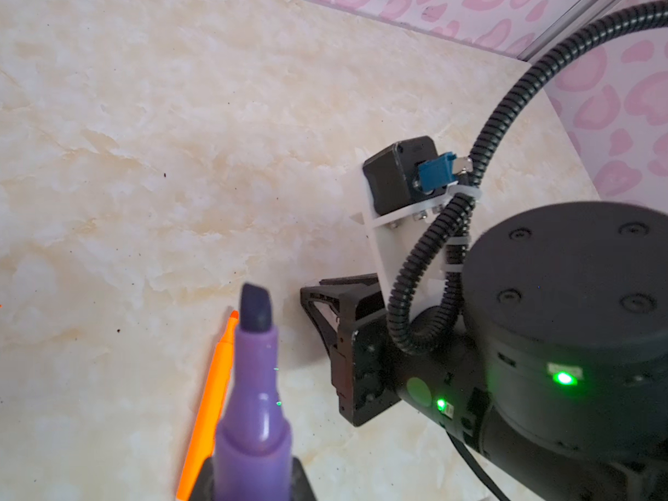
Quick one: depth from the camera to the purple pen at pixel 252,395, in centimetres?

About 6.1 centimetres from the camera.

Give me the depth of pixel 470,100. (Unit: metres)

Estimated at 0.601 metres.

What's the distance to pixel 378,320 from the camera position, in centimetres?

Depth: 21.3 centimetres.

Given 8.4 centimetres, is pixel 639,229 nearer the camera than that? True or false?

false

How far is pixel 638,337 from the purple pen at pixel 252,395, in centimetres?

Best guess: 10.1 centimetres.

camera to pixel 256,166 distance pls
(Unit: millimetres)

It's 337 millimetres away.

